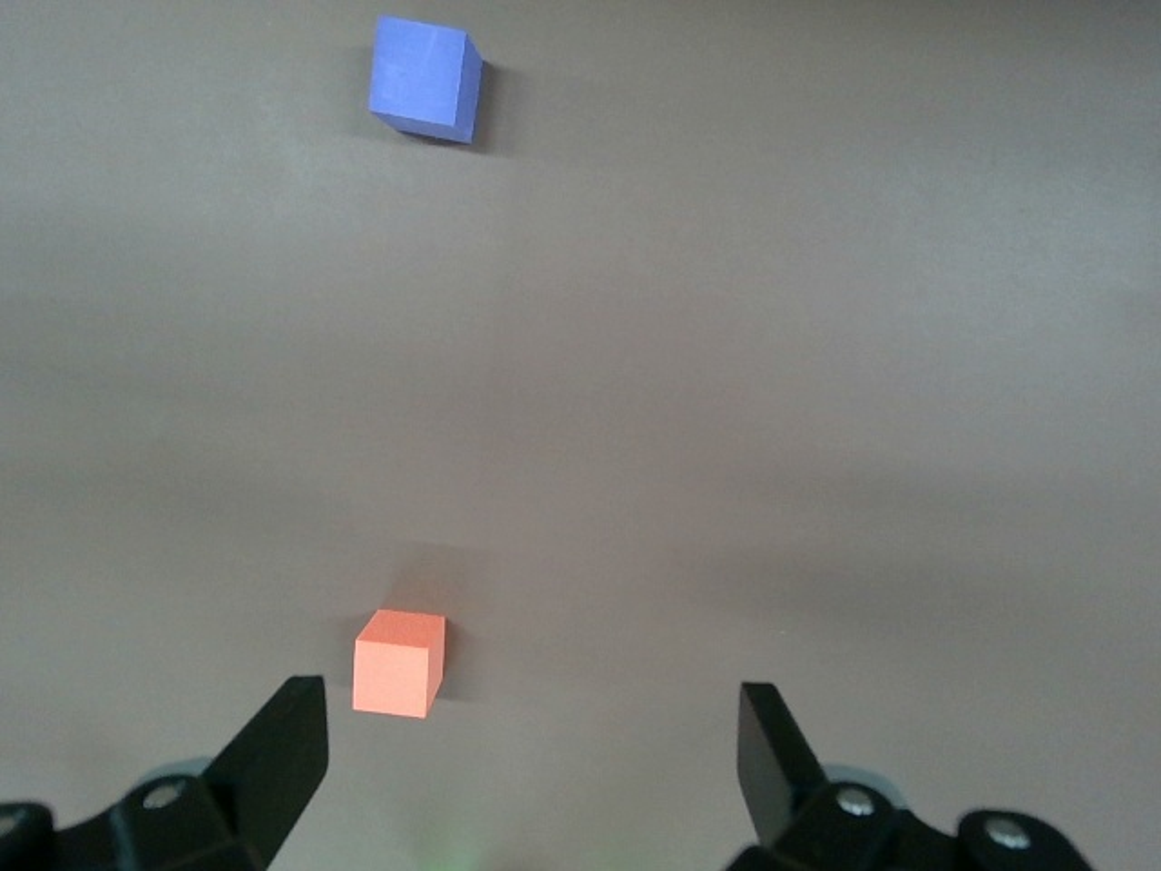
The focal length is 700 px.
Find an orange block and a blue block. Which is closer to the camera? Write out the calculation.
Orange block: pixel (401, 643), depth ≈ 56.5 cm
Blue block: pixel (429, 64), depth ≈ 46.3 cm
Comparison: 46.3 < 56.5
Closer: blue block
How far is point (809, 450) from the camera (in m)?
0.57
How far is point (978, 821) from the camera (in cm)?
9.9
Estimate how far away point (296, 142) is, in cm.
53.2
